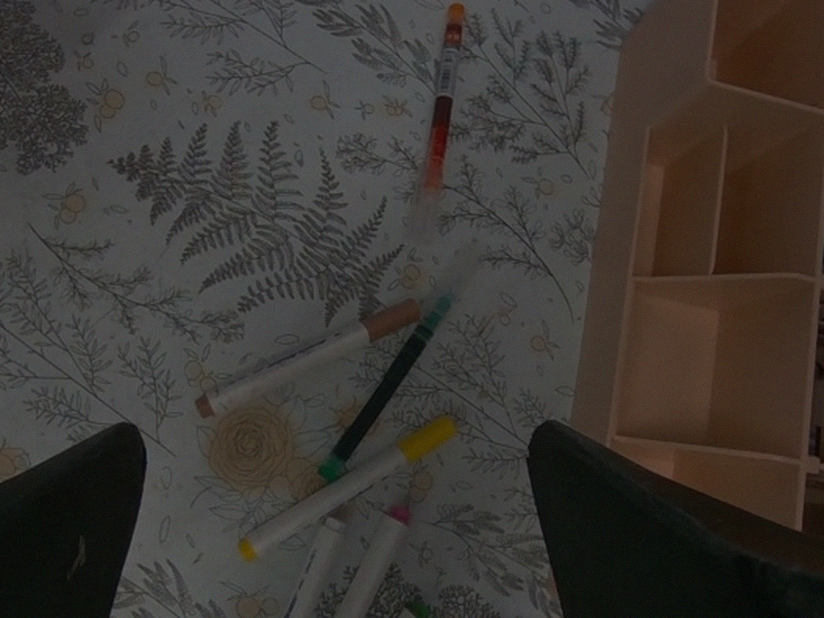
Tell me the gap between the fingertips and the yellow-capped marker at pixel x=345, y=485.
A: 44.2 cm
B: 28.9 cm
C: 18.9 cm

C: 18.9 cm

